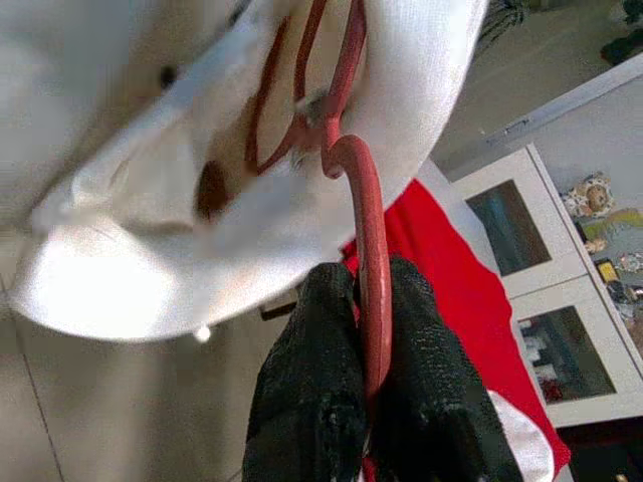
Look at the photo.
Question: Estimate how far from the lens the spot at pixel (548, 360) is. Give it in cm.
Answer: 107

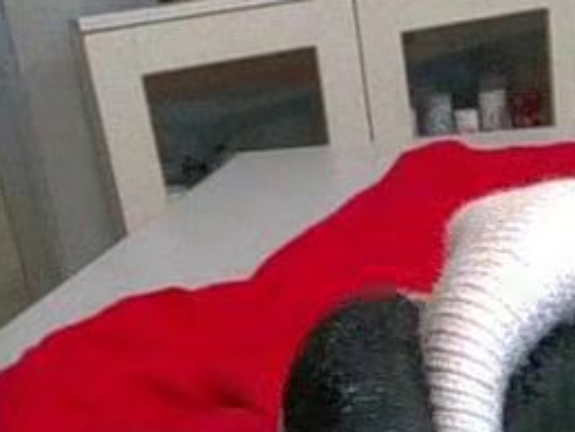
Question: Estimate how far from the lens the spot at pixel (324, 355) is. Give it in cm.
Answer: 7

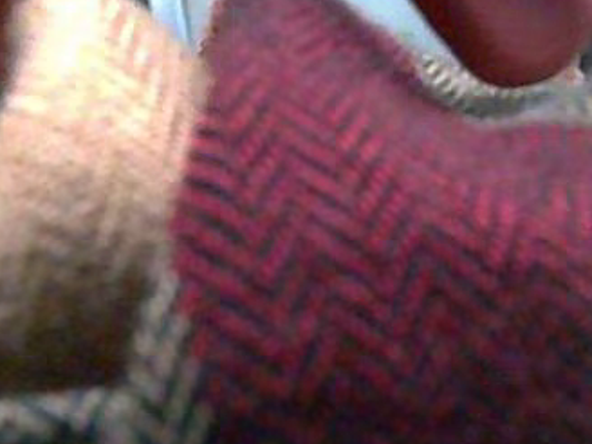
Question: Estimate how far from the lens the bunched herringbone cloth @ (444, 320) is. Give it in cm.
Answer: 5

